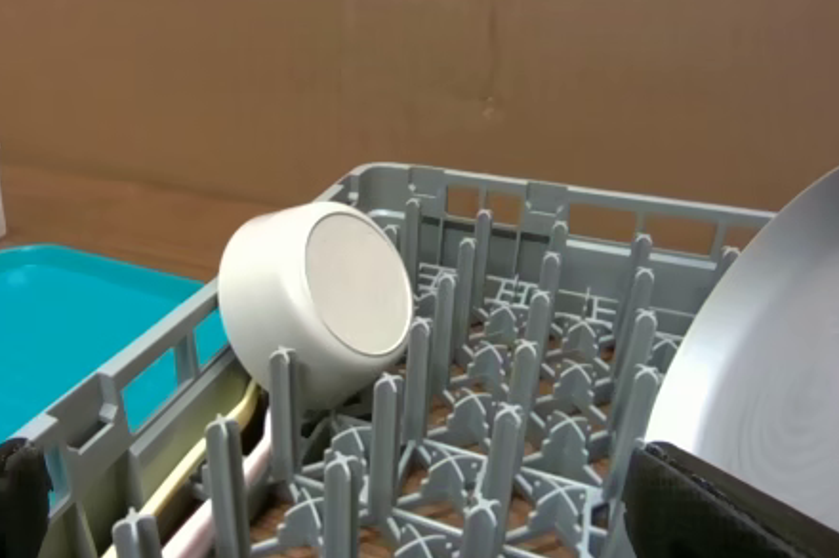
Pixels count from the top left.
Prompt: I want to know the distance between the gripper fingertips and the grey plate seen at (805,395). (Unit: centimetres) Number only.
Response: 22.8

